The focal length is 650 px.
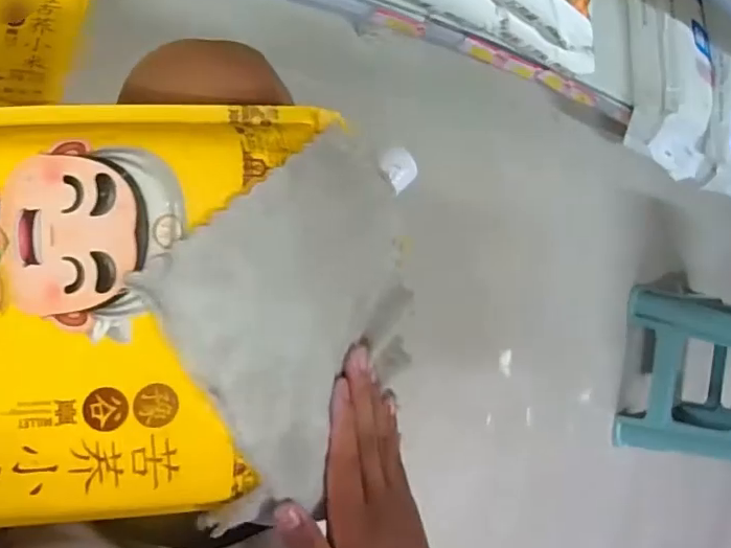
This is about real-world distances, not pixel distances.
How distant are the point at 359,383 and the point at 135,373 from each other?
0.455ft

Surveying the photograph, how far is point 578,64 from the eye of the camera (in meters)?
1.06

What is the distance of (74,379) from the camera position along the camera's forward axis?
29.4cm

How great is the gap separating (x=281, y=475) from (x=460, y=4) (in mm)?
745

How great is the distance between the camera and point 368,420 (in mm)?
392

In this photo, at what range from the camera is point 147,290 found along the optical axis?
0.994 ft

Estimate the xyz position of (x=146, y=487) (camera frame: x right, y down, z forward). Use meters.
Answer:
(-0.116, 0.117, 0.322)

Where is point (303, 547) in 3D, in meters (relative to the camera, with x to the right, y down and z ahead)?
(-0.030, 0.160, 0.355)

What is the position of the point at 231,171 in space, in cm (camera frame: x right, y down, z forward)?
(-6.7, -5.2, 32.2)

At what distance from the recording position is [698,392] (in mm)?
1742

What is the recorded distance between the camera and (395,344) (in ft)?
1.42

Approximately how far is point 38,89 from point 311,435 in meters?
0.61

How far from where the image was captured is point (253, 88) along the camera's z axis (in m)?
0.39

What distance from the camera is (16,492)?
0.940 feet

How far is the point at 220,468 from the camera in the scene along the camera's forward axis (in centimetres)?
34.3
